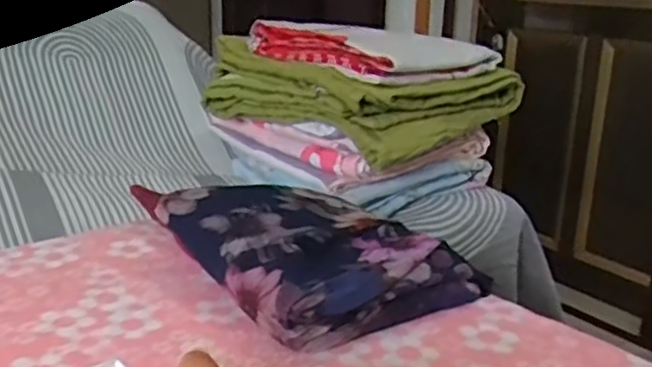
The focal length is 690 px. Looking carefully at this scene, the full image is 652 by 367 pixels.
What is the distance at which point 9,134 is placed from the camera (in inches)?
49.48

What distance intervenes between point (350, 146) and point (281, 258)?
1.789 ft

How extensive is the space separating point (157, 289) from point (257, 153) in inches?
29.20

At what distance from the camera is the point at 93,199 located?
3.986ft

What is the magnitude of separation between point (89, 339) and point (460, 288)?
0.301 metres

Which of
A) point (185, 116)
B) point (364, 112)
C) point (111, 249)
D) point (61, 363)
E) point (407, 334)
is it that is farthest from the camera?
point (185, 116)

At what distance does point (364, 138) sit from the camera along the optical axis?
1.073m

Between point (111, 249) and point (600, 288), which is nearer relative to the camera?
point (111, 249)

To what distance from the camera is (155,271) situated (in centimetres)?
63.3

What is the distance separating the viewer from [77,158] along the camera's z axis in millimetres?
1298

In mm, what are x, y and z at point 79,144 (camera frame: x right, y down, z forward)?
(-479, -76, 1334)

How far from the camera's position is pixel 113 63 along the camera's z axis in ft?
4.988

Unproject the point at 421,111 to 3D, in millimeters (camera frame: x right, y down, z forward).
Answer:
(156, -118, 1124)

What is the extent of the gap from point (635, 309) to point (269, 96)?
1.517 m

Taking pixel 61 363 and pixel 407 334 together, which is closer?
pixel 61 363

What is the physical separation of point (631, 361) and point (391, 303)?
0.595 feet

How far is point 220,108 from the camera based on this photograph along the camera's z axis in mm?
1321

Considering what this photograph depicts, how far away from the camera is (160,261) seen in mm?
656

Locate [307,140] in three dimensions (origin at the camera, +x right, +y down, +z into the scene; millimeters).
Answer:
(-32, -74, 1186)

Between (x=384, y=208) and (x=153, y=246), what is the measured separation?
55.1cm

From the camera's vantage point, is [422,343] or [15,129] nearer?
[422,343]

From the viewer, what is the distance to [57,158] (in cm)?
126.8

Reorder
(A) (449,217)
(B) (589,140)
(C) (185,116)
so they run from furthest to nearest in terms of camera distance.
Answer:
(B) (589,140) → (C) (185,116) → (A) (449,217)
